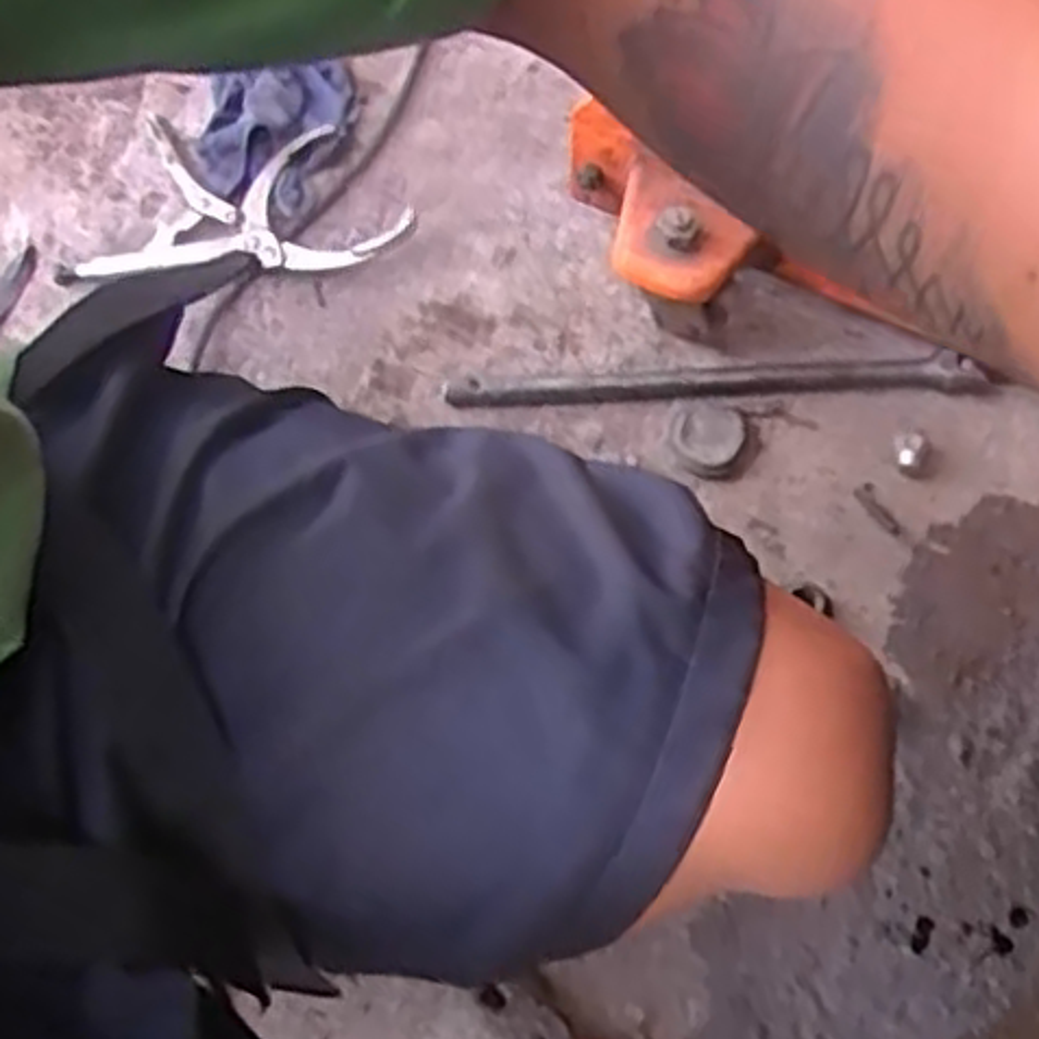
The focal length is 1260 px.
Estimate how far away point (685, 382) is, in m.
0.825
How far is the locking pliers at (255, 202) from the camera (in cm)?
88.3
